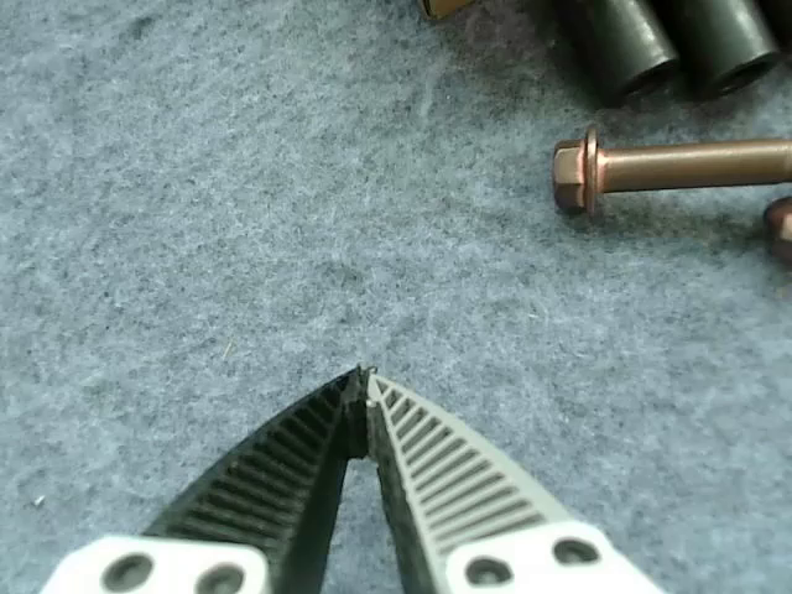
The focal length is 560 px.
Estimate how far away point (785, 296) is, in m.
0.126
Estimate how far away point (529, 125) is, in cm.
14.0
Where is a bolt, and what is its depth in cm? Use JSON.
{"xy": [780, 210], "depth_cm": 12.3}
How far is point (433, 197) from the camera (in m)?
0.143
